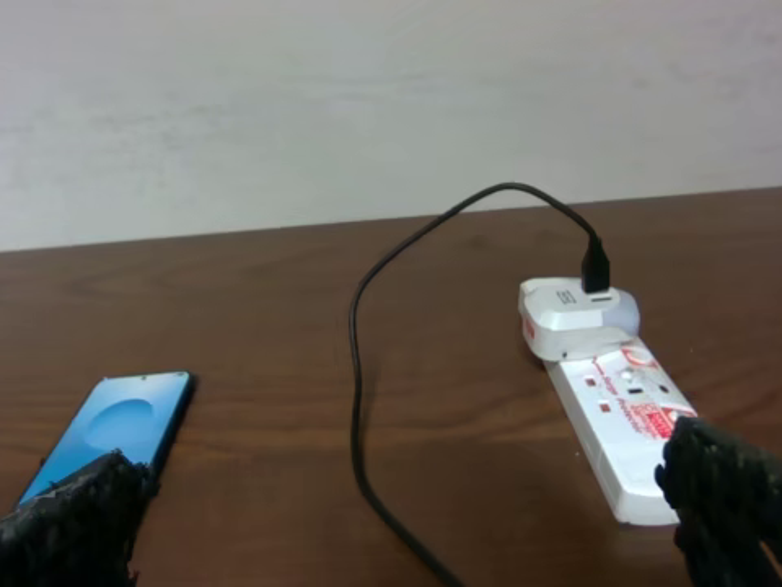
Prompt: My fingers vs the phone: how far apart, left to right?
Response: Left 6.5 inches.

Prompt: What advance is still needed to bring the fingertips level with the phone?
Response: 8.4 inches.

